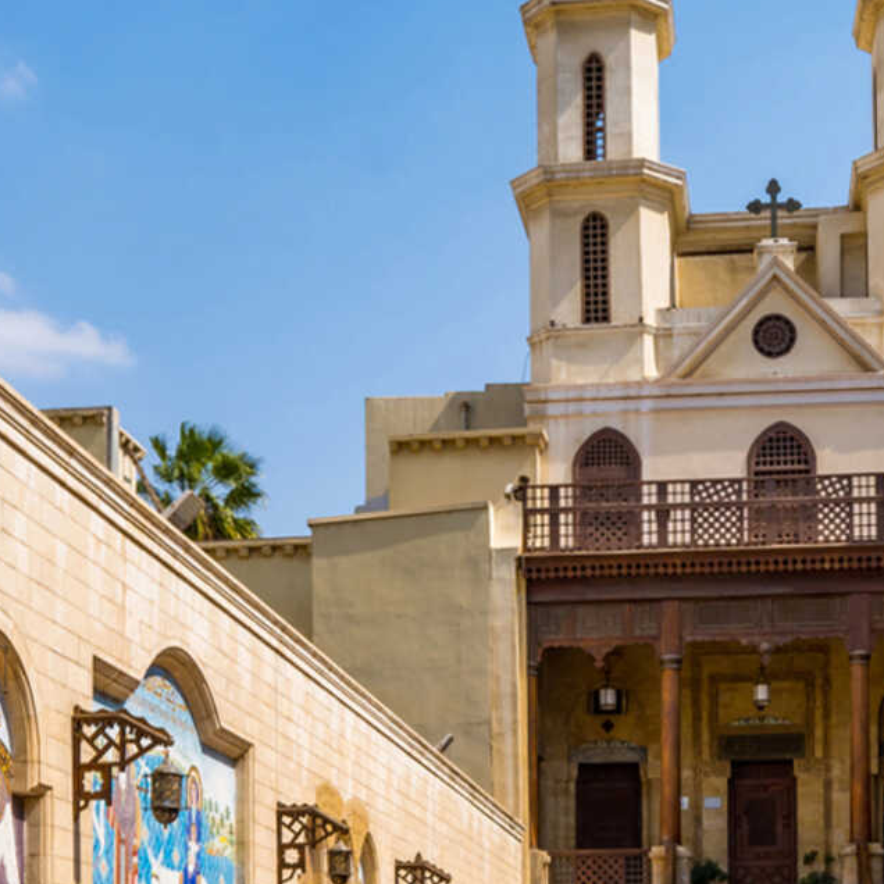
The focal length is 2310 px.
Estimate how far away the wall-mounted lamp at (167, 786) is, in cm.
1228.9
